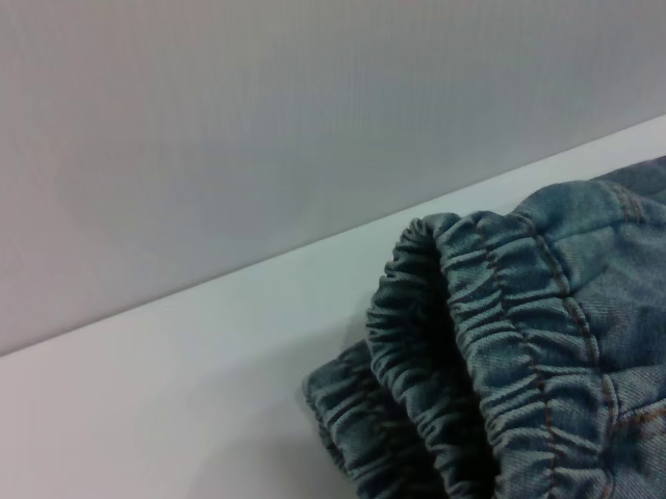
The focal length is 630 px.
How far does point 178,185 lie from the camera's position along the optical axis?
0.271 metres

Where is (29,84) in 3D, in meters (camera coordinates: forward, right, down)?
(0.216, -0.100, -0.057)

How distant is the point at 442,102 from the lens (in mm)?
301

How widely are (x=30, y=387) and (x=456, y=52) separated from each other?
233 millimetres

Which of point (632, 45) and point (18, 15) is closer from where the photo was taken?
point (18, 15)

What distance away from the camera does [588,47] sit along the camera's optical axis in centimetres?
31.7

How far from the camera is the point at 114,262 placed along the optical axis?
0.286 metres

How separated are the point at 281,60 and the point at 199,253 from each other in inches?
4.01

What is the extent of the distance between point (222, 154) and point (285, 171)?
0.109 feet

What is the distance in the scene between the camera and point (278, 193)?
0.298m

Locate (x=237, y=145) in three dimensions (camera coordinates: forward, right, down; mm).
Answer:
(269, -38, -46)

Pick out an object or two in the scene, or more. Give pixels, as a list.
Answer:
- gathered waistband (490,342)

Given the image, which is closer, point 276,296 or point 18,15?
point 18,15

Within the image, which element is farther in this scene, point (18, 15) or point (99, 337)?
point (99, 337)

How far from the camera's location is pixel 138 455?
24.7 centimetres

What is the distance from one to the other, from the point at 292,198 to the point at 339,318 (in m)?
0.062

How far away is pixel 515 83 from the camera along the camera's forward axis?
0.314m

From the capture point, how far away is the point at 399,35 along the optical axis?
0.264 meters
